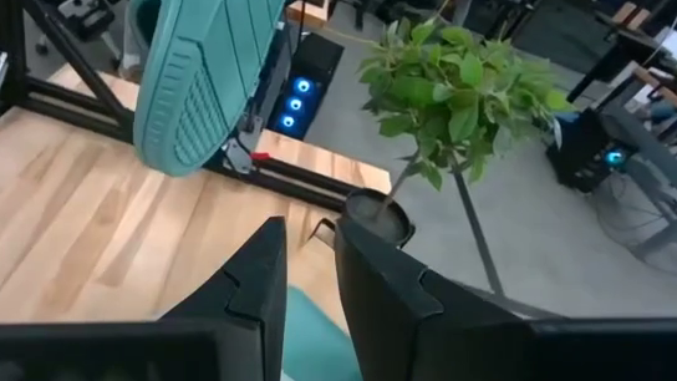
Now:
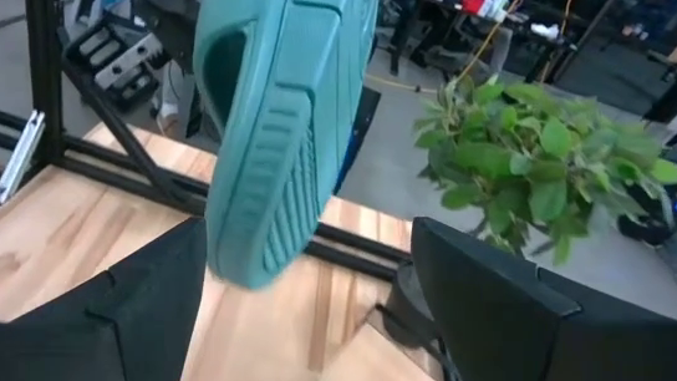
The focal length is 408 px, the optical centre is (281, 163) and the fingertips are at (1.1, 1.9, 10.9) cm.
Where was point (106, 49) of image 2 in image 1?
out of view
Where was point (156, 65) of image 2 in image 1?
[112, 0]
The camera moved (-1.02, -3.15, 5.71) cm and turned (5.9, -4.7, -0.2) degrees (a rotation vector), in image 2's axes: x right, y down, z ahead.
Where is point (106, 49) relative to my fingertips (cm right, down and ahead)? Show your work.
In image 1: out of view, so can't triangulate
Estimated depth ≈ 25.7 cm
Right of the camera = (x - centre x) × depth / focal length = (106 - 281) × 25.7 / 408 = -11.0 cm
Down from the camera = (y - centre y) × depth / focal length = (49 - 163) × 25.7 / 408 = -7.2 cm
Offset = (right, down, depth) - fingertips = (-11.0, -7.2, 25.7) - (1.1, 1.9, 10.9) = (-12.1, -9.1, 14.8) cm
Between the fingers? no
